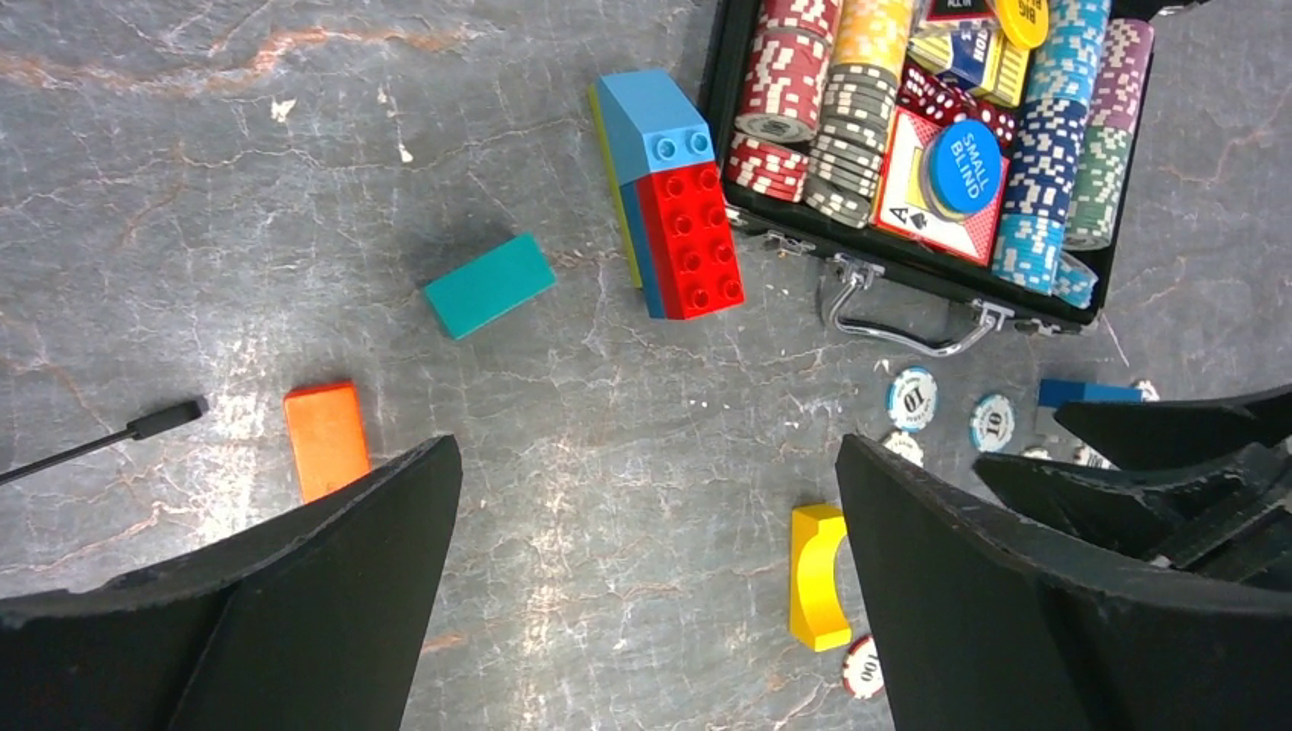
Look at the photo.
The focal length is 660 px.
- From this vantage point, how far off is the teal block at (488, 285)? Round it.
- Estimated at 27 centimeters.
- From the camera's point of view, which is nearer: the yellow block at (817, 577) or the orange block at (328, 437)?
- I'd say the orange block.
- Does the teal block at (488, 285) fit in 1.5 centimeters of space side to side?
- no
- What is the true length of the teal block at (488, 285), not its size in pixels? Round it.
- About 5 centimeters.
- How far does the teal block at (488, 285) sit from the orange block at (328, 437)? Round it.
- Just about 9 centimeters.
